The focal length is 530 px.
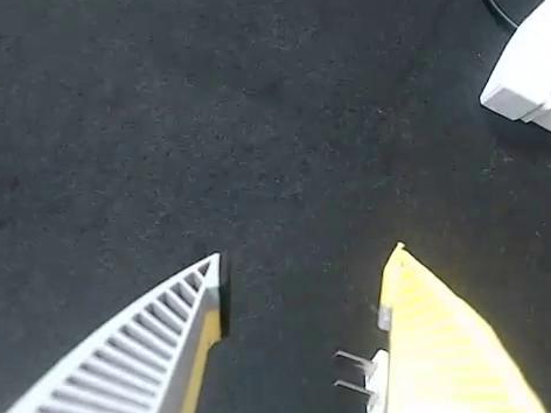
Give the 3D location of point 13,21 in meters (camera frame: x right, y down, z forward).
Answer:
(-0.129, -0.091, 0.252)

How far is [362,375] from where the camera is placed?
0.198m

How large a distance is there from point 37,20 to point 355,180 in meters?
0.173

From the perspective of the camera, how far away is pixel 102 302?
7.86 inches

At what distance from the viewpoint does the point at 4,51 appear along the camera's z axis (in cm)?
24.4

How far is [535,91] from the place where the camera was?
0.233 meters

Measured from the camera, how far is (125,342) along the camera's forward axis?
9.4 centimetres

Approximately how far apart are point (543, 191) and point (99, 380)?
214 mm

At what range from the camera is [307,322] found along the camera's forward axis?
204mm

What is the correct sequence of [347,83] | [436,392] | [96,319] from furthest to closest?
[347,83] → [96,319] → [436,392]

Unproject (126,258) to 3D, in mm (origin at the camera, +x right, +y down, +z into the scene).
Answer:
(-58, 20, 208)

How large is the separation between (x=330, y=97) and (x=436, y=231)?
0.078 meters

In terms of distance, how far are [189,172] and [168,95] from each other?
0.042 metres

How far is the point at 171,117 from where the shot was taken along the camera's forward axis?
0.238 m

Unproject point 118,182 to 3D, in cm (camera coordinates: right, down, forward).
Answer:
(-6.6, -1.0, 22.1)

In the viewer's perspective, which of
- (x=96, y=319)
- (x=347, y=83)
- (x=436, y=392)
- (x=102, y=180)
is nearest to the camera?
(x=436, y=392)

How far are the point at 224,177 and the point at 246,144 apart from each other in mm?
20

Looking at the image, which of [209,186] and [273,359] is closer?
[273,359]

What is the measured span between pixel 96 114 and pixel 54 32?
0.055 metres

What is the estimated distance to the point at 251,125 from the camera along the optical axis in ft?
0.786

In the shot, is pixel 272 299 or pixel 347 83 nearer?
pixel 272 299

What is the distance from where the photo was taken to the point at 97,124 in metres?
0.232

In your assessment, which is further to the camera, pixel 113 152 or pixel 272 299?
pixel 113 152
